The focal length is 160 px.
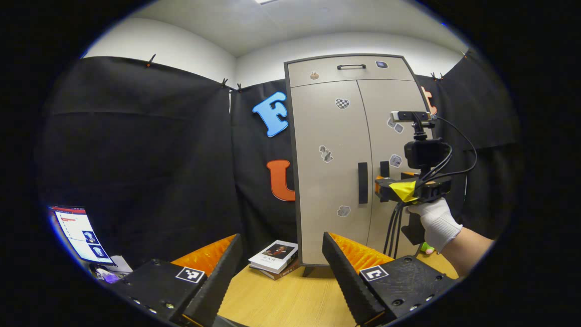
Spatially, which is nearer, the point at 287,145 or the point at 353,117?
the point at 353,117

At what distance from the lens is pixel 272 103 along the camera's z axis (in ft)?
3.54

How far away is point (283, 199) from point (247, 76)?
1.58 m

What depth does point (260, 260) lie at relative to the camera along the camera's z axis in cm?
66.0

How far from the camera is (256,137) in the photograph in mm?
1111

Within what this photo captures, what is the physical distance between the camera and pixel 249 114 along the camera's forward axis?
3.673ft

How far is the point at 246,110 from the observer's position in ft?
3.69

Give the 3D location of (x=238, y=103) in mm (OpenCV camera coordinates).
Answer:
(-399, -530, 1116)

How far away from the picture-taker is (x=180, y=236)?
66.9 centimetres

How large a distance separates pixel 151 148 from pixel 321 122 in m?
0.83

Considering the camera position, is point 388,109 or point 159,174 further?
point 159,174

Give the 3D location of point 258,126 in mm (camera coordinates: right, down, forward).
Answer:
(-226, -306, 1109)

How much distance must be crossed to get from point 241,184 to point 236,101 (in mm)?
731

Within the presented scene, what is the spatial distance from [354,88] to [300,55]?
143.7cm

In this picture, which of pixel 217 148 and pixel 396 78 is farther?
pixel 217 148

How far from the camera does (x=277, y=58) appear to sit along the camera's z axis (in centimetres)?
149.5

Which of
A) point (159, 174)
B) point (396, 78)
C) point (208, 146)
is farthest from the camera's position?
point (208, 146)

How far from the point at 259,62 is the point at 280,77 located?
1.429 feet

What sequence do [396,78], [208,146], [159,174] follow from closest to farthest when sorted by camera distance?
1. [396,78]
2. [159,174]
3. [208,146]

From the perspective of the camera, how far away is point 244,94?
113.3 centimetres

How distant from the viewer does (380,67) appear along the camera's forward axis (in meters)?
0.45

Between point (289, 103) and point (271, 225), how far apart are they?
95.7 centimetres

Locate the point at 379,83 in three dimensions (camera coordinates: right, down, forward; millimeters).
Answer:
(335, -342, 460)
